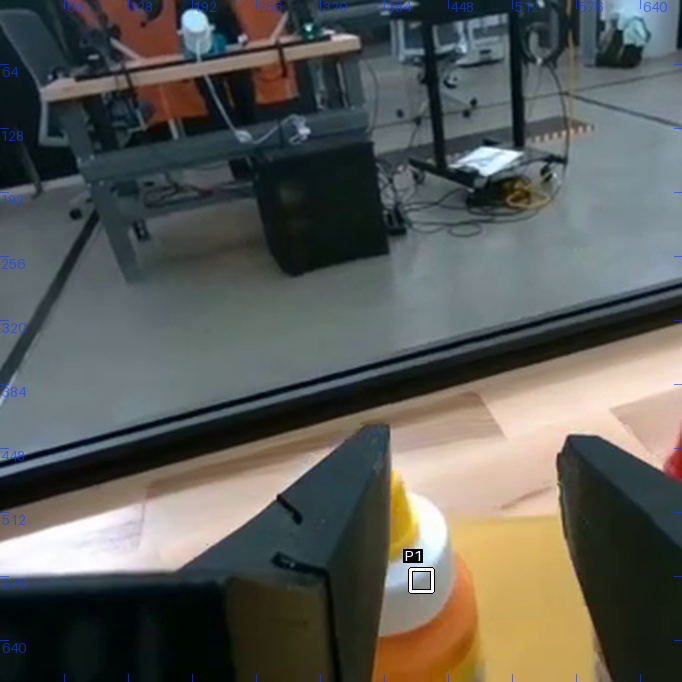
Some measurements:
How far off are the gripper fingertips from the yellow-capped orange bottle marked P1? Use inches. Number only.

1.2

